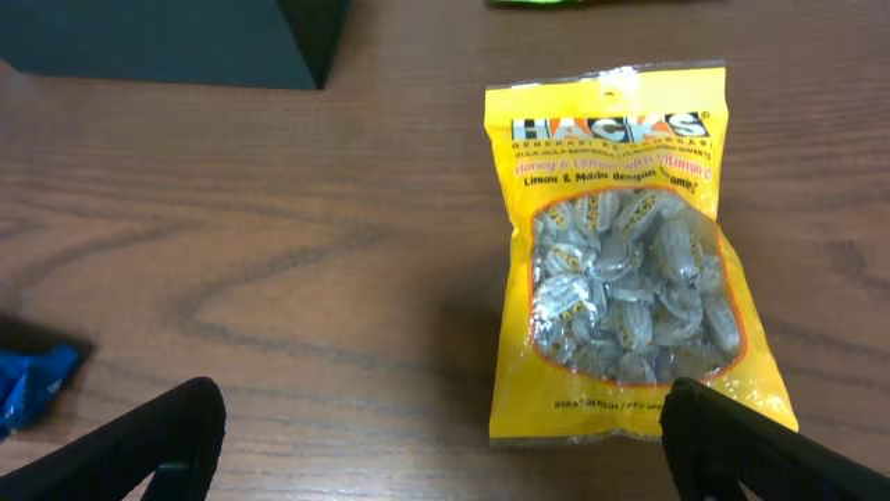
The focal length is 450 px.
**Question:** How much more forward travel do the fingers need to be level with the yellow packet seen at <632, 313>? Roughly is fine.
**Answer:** It's 0.08 meters.

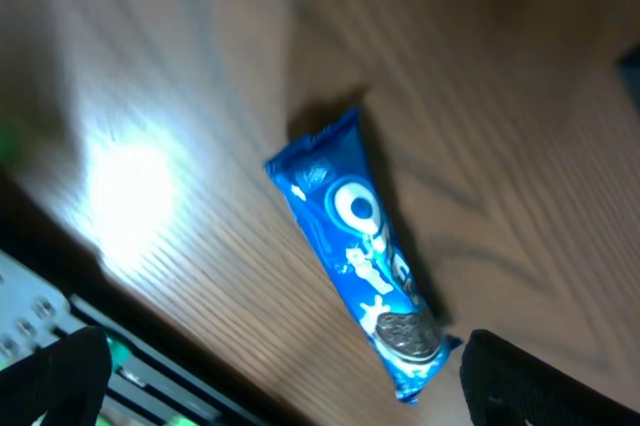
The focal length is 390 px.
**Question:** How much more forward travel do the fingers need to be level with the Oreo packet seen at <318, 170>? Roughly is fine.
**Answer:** It's 0.10 meters.

